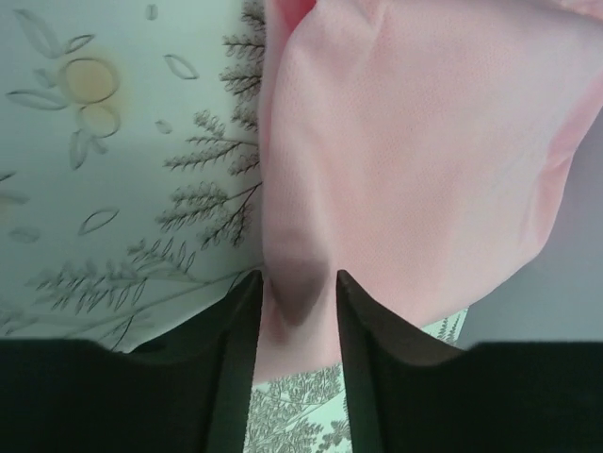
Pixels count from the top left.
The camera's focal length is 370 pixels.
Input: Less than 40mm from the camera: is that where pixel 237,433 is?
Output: no
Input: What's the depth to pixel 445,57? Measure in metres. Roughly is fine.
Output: approximately 0.14m
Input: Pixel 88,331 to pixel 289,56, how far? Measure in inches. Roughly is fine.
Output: approximately 4in
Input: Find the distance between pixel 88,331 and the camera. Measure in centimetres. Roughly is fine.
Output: approximately 12cm
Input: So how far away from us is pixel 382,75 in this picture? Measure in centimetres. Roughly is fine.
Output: approximately 13cm
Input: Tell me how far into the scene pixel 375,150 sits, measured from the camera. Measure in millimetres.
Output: approximately 146mm
